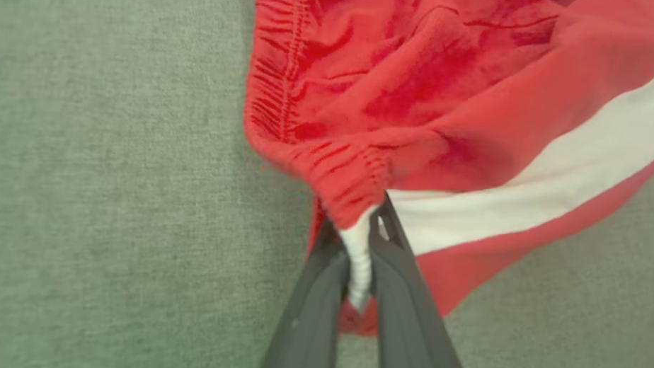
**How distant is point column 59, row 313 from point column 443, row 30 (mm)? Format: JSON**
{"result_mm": 181}

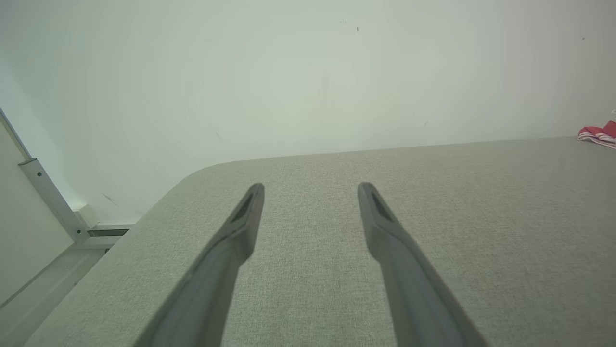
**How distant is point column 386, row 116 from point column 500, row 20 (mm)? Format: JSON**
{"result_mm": 339}

